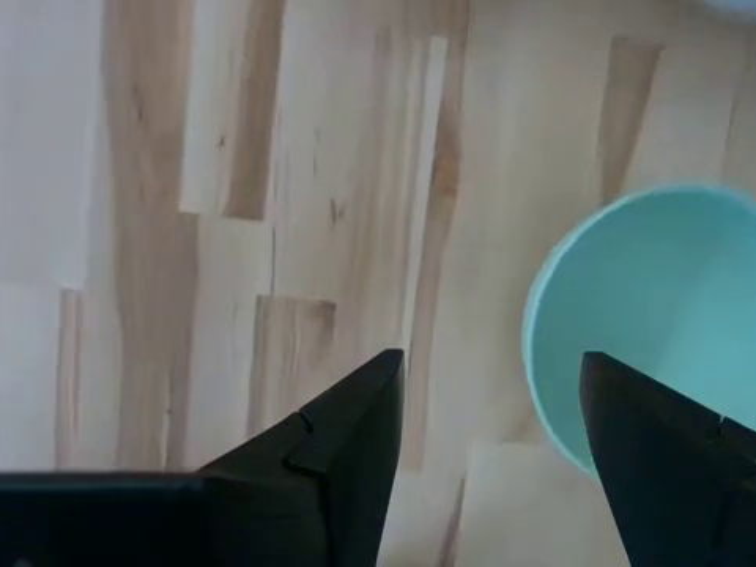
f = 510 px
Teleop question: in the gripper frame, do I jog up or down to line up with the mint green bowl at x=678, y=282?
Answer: down
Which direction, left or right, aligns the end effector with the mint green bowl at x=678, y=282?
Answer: right
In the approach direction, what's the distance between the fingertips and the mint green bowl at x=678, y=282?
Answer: approximately 18.9 cm
